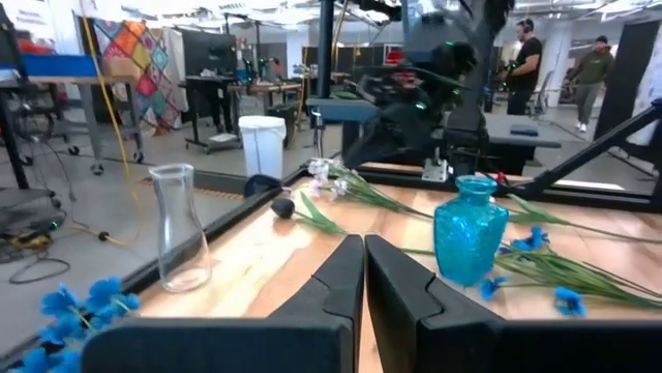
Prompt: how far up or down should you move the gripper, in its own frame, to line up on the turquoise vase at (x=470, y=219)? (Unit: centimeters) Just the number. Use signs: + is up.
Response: -10.7

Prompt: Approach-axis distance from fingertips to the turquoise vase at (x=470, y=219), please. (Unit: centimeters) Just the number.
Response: 25.2

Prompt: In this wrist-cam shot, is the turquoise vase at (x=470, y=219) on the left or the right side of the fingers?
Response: right

